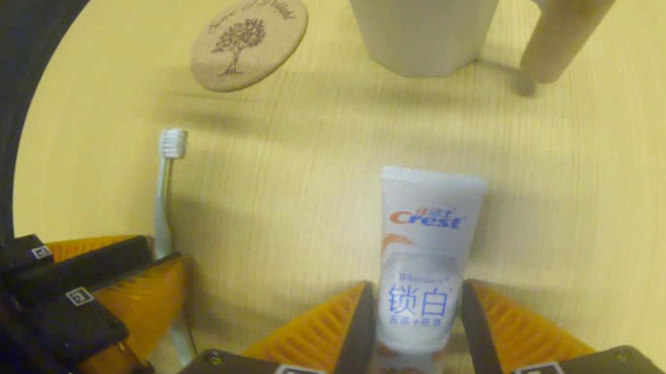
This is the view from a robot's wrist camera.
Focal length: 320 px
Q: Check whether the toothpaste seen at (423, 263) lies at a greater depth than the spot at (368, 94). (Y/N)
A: N
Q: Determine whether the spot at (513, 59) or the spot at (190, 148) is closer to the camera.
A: spot at (513, 59)
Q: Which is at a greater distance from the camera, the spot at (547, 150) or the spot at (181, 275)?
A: spot at (181, 275)
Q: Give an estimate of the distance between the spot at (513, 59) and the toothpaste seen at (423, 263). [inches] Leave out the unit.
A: 5.6
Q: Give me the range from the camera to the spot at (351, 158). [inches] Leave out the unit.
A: 6.5
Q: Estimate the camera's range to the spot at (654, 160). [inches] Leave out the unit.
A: 4.3
